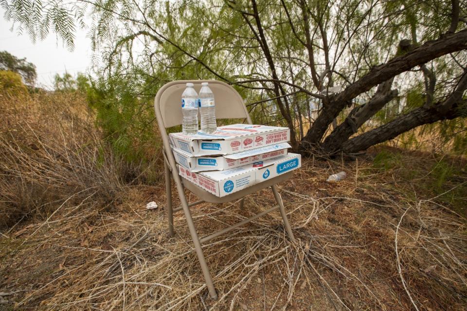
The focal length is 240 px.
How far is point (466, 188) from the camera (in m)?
1.163
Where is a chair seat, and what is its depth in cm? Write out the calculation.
Position in the image: (234, 195)
Edge pixels: (185, 187), (291, 176)
Span in pixels = sqrt((291 - 185)**2 + (187 - 176)**2) = 107 px
True span ~ 35.6 cm
Depth = focal length * true span / span in pixels = 240 * 35.6 / 107 = 79.9 cm
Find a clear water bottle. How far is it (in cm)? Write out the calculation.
Position in the image: (207, 110)
Edge pixels: (205, 82), (209, 133)
Span in pixels = sqrt((209 - 205)**2 + (133 - 82)**2) = 51 px
True span ~ 20.5 cm
Depth = focal length * true span / span in pixels = 240 * 20.5 / 51 = 96.5 cm
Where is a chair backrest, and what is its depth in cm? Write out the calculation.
Position in the image: (173, 102)
Edge pixels: (154, 102), (242, 101)
Span in pixels = sqrt((242 - 154)**2 + (102 - 101)**2) = 88 px
True span ~ 35.7 cm
Depth = focal length * true span / span in pixels = 240 * 35.7 / 88 = 97.4 cm
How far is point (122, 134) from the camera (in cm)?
130.0
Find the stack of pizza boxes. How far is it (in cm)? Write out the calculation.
Position in the image: (234, 157)
Edge pixels: (176, 161), (299, 155)
Span in pixels = sqrt((299 - 176)**2 + (161 - 155)**2) = 123 px
True span ~ 40.7 cm
Depth = focal length * true span / span in pixels = 240 * 40.7 / 123 = 79.4 cm
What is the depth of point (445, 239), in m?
0.993
